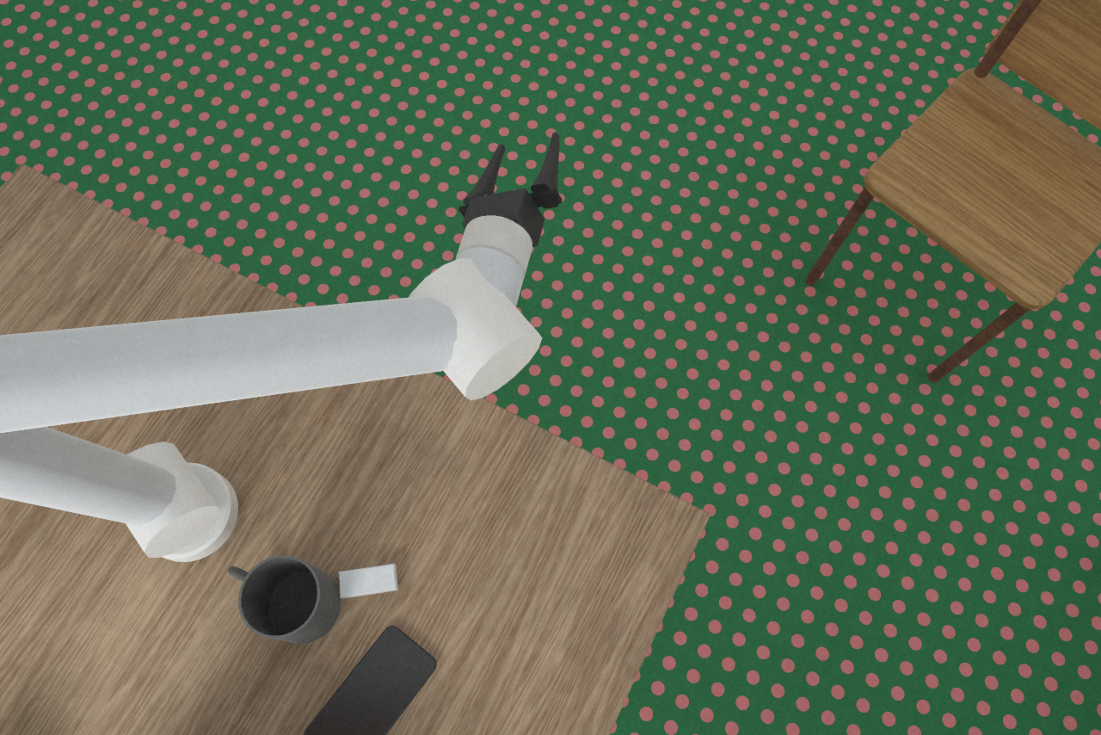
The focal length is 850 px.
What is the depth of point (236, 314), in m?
0.678
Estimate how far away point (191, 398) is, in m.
0.648
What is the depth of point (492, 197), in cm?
84.4
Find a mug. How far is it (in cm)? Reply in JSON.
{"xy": [287, 599], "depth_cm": 101.8}
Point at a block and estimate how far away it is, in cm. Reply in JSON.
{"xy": [367, 581], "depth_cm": 101.6}
